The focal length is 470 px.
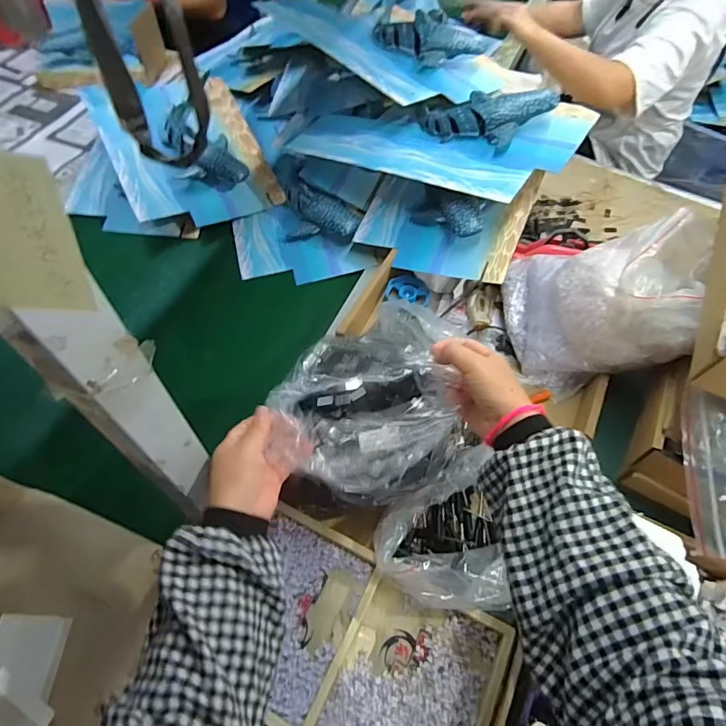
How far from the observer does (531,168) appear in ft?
2.34

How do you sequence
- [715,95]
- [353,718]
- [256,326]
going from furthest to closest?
[715,95]
[256,326]
[353,718]

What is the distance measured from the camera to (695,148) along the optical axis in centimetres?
169.7

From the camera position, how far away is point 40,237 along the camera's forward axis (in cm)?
17.2

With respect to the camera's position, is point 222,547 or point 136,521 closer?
point 222,547

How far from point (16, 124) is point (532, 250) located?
1.20 metres

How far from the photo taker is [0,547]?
608mm

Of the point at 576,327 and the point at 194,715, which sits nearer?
the point at 194,715

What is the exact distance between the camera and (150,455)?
0.35 meters

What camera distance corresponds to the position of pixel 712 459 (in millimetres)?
494

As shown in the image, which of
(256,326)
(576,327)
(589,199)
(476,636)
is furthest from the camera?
(589,199)

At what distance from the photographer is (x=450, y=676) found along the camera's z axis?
513 mm

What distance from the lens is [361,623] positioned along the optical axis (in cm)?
53.8

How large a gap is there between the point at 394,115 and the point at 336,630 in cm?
83.1

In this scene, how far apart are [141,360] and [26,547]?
50.1cm

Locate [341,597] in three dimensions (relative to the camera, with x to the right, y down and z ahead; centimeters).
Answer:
(-2.6, 27.5, 55.4)

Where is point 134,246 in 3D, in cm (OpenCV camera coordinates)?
(-44.4, -22.8, 91.7)

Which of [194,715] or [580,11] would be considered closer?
[194,715]

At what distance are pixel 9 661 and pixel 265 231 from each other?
2.367 ft

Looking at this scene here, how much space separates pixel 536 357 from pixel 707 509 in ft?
0.93

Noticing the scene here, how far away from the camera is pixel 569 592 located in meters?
0.30

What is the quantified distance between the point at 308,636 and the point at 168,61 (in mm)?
1350

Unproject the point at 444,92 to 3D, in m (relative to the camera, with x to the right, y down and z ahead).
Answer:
(0.142, -0.472, 0.821)
